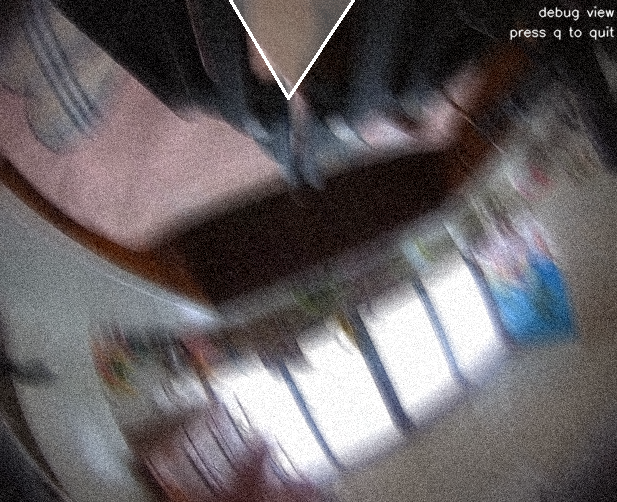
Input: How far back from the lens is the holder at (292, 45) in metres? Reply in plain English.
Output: It's roughly 0.12 meters from the lens.
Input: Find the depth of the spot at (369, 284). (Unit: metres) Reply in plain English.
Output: About 1.67 meters.
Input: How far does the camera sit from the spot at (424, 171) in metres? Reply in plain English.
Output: Depth: 1.35 meters.
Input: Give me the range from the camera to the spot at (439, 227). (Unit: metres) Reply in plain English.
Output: The depth is 1.58 meters.
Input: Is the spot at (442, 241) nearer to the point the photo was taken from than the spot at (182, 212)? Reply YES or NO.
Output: NO
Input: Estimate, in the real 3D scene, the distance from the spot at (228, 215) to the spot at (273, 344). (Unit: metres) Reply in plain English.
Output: Close to 0.81 meters.
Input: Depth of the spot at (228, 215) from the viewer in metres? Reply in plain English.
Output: About 1.25 meters.
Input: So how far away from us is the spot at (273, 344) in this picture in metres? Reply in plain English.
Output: Around 1.35 meters.
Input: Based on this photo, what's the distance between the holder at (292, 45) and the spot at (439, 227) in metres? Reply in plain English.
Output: That's roughly 1.80 meters.
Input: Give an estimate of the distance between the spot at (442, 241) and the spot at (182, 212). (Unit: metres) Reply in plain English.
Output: About 2.07 meters.
